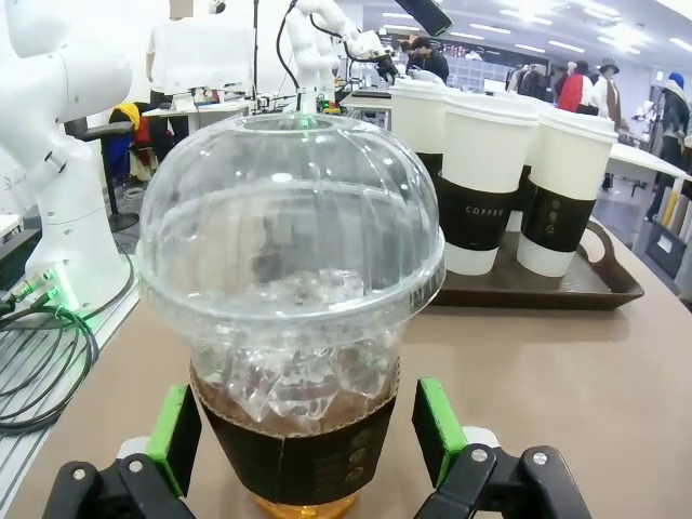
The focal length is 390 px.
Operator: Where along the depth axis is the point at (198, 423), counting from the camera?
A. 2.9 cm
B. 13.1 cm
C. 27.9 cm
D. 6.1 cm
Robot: B. 13.1 cm
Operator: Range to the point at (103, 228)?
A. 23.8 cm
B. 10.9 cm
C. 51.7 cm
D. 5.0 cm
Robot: C. 51.7 cm
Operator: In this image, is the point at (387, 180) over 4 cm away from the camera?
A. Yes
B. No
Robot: A. Yes
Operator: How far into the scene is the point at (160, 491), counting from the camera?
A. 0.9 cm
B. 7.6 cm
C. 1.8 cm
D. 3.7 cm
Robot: B. 7.6 cm
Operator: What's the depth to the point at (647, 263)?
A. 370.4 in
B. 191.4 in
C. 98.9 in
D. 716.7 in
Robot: C. 98.9 in
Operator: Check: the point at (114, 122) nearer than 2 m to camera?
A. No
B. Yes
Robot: A. No
